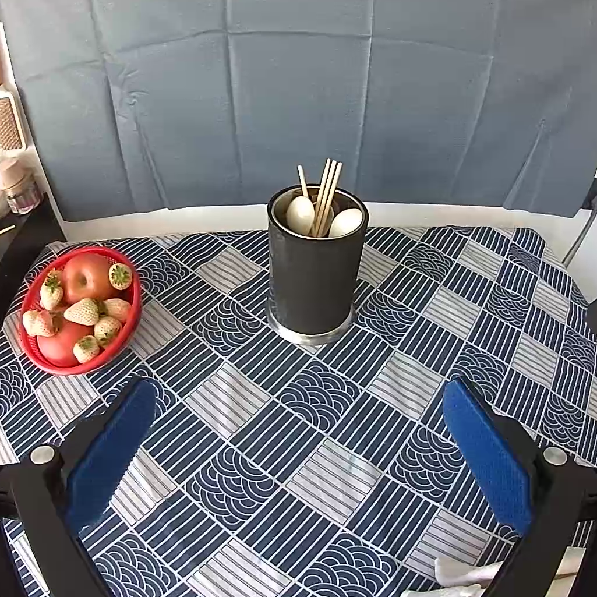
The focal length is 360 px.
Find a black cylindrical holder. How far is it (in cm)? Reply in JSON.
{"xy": [315, 272], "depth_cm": 36.4}
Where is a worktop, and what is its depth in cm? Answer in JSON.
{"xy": [356, 482], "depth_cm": 32.1}
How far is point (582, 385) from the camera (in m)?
0.387
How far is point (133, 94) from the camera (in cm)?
45.9
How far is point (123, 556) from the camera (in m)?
0.245
